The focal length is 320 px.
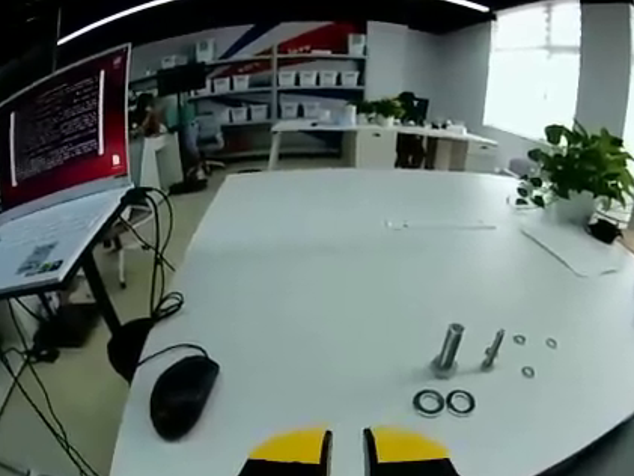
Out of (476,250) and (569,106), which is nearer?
(476,250)

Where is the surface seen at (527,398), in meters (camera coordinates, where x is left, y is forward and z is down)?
(-0.250, 0.282, 0.181)

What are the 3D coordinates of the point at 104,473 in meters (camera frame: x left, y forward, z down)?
(0.938, 0.841, 0.924)

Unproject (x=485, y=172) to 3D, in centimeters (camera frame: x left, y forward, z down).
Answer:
(-179.6, 308.5, -77.2)

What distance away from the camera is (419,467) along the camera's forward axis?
0.226 ft

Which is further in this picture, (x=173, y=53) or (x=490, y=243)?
(x=173, y=53)

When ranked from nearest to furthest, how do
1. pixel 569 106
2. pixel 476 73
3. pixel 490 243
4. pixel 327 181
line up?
pixel 490 243 → pixel 327 181 → pixel 569 106 → pixel 476 73

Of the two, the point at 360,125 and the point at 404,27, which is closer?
the point at 360,125

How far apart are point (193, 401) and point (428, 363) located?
27.7cm

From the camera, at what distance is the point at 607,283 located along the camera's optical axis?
50.0 cm

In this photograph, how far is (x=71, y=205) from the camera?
418mm

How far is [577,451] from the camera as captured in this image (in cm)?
20.1

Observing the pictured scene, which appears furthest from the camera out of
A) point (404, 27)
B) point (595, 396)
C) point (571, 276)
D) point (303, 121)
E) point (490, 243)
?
point (404, 27)

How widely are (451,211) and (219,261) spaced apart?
2.020 feet

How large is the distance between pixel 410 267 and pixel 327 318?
8.15 inches

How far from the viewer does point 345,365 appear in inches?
14.10

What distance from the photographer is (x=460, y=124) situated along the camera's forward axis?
11.489 ft

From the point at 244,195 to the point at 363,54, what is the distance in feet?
16.229

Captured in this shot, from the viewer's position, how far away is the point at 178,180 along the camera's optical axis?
12.961 feet

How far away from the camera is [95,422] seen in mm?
1071

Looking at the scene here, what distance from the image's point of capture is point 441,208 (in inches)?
33.45

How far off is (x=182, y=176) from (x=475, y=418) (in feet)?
14.295

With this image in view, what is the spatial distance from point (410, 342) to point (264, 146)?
5.291 meters
